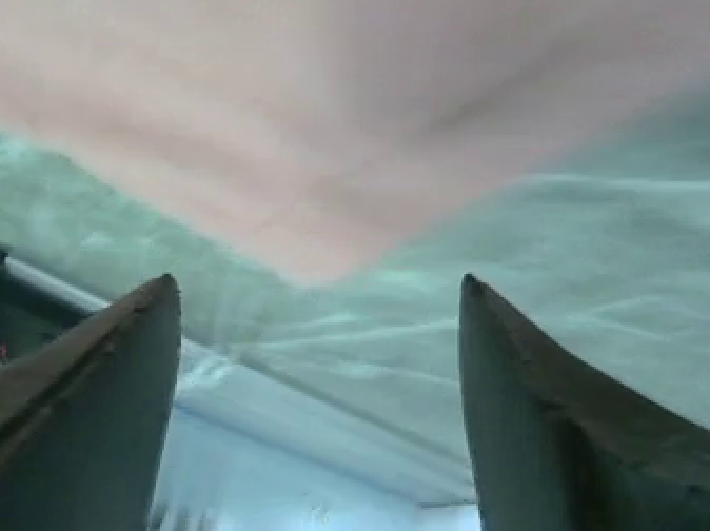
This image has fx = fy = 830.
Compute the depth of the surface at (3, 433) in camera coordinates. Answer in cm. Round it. Around 8 cm
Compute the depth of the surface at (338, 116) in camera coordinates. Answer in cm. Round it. Around 19 cm
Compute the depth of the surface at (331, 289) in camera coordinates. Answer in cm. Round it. Around 26 cm
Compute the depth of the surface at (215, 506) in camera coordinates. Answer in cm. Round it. Around 55 cm
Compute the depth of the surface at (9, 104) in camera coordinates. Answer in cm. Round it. Around 20 cm
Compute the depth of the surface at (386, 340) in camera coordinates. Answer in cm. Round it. Around 29 cm
